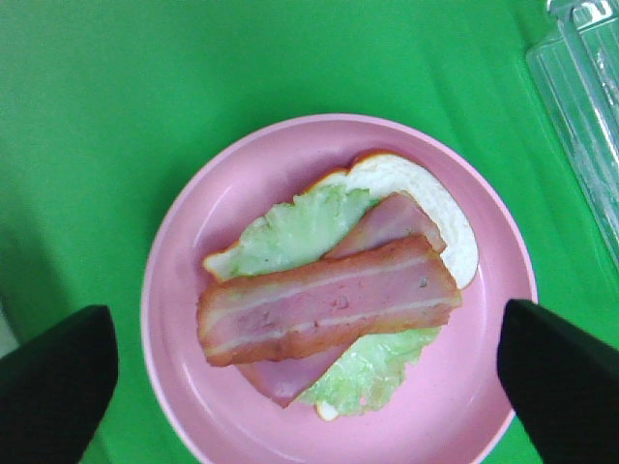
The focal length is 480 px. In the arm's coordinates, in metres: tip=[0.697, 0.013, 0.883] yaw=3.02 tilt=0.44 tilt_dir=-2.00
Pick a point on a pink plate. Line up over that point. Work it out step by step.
Pink plate: at (450, 413)
Where the gripper would land: (267, 286)
Error right in the picture: about 0.109 m
Error up in the picture: about -0.073 m
Picture right, in the arm's axes = (cos(yaw), sin(yaw)) = (cos(3.02), sin(3.02)) = (-0.993, 0.121)
Picture up, in the arm's axes = (-sin(yaw), cos(yaw)) = (-0.121, -0.993)
Move = error right * picture right + error up * picture up = 0.109 * (-0.993, 0.121) + (-0.073) * (-0.121, -0.993) = (-0.099, 0.086) m
Target = tip + move = (0.697, 0.013) + (-0.099, 0.086) = (0.598, 0.099) m
Length of the move = sqrt((-0.099)^2 + 0.086^2) = 0.131 m
Lined up before moving (within 0.02 m)? 0.131 >= 0.02, so no
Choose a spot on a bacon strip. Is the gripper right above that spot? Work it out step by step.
Bacon strip: at (397, 287)
Where the gripper would land: (267, 286)
Error right in the picture: about 0.067 m
Error up in the picture: about 0.000 m
Picture right, in the arm's axes = (cos(yaw), sin(yaw)) = (cos(3.02), sin(3.02)) = (-0.993, 0.121)
Picture up, in the arm's axes = (-sin(yaw), cos(yaw)) = (-0.121, -0.993)
Move = error right * picture right + error up * picture up = 0.067 * (-0.993, 0.121) + 0.000 * (-0.121, -0.993) = (-0.067, 0.008) m
Target = tip + move = (0.697, 0.013) + (-0.067, 0.008) = (0.630, 0.021) m
Length of the move = sqrt((-0.067)^2 + 0.008^2) = 0.067 m
Lined up (within 0.02 m)? 0.067 >= 0.02, so no
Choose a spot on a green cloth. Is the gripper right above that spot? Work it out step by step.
Green cloth: at (123, 94)
Where the gripper would land: (267, 286)
Error right in the picture: about -0.081 m
Error up in the picture: about 0.106 m
Picture right, in the arm's axes = (cos(yaw), sin(yaw)) = (cos(3.02), sin(3.02)) = (-0.993, 0.121)
Picture up, in the arm's axes = (-sin(yaw), cos(yaw)) = (-0.121, -0.993)
Move = error right * picture right + error up * picture up = -0.081 * (-0.993, 0.121) + 0.106 * (-0.121, -0.993) = (0.068, -0.115) m
Target = tip + move = (0.697, 0.013) + (0.068, -0.115) = (0.765, -0.102) m
Length of the move = sqrt(0.068^2 + (-0.115)^2) = 0.134 m
Lined up (within 0.02 m)? 0.134 >= 0.02, so no
